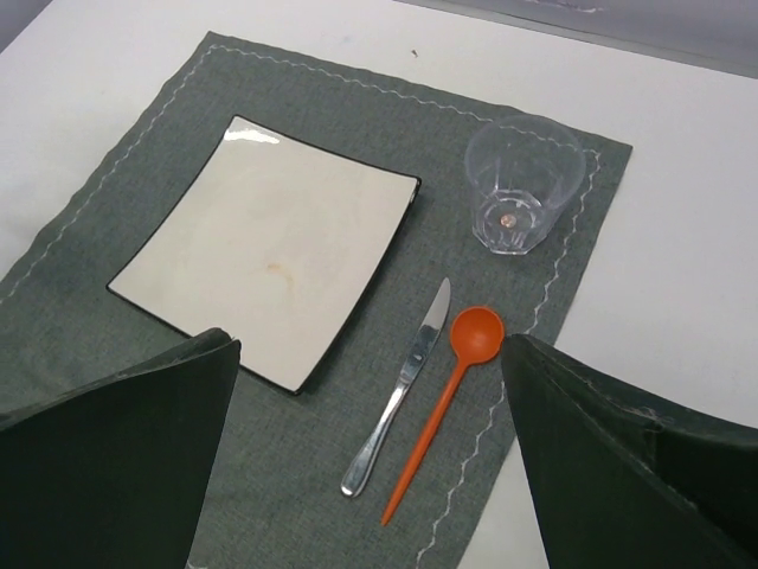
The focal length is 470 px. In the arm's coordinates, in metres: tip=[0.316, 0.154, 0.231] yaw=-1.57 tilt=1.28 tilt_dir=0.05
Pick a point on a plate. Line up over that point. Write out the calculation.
Plate: pixel (272, 245)
Going straight down, the gripper lands at: (414, 420)
Gap right in the picture ≈ -0.123 m
Gap up in the picture ≈ 0.152 m
Picture right, in the arm's axes = (cos(yaw), sin(yaw)) = (cos(-1.57), sin(-1.57)) = (0.001, -1.000)
Picture up, in the arm's axes = (-sin(yaw), cos(yaw)) = (1.000, 0.001)
Move = gap right · picture right + gap up · picture up = -0.123 · (0.001, -1.000) + 0.152 · (1.000, 0.001) = (0.152, 0.123) m
Goal = tip + move = (0.316, 0.154) + (0.152, 0.123) = (0.468, 0.277) m
Length of the move = √(0.152² + 0.123²) = 0.196 m
Lined up before moving (within 0.02 m)? 0.196 ≥ 0.02, so no
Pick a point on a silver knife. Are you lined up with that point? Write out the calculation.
Silver knife: pixel (357, 477)
Going straight down, the gripper lands at: (414, 420)
Gap right in the picture ≈ -0.042 m
Gap up in the picture ≈ -0.041 m
Picture right, in the arm's axes = (cos(yaw), sin(yaw)) = (cos(-1.57), sin(-1.57)) = (0.001, -1.000)
Picture up, in the arm's axes = (-sin(yaw), cos(yaw)) = (1.000, 0.001)
Move = gap right · picture right + gap up · picture up = -0.042 · (0.001, -1.000) + (-0.041) · (1.000, 0.001) = (-0.041, 0.042) m
Goal = tip + move = (0.316, 0.154) + (-0.041, 0.042) = (0.275, 0.196) m
Length of the move = √((-0.041)² + 0.042²) = 0.059 m
Lined up (within 0.02 m)? 0.059 ≥ 0.02, so no
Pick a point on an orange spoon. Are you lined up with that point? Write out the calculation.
Orange spoon: pixel (477, 332)
Going straight down, the gripper lands at: (414, 420)
Gap right in the picture ≈ 0.052 m
Gap up in the picture ≈ 0.064 m
Picture right, in the arm's axes = (cos(yaw), sin(yaw)) = (cos(-1.57), sin(-1.57)) = (0.001, -1.000)
Picture up, in the arm's axes = (-sin(yaw), cos(yaw)) = (1.000, 0.001)
Move = gap right · picture right + gap up · picture up = 0.052 · (0.001, -1.000) + 0.064 · (1.000, 0.001) = (0.064, -0.052) m
Goal = tip + move = (0.316, 0.154) + (0.064, -0.052) = (0.380, 0.102) m
Length of the move = √(0.064² + (-0.052)²) = 0.082 m
Lined up (within 0.02 m)? 0.082 ≥ 0.02, so no
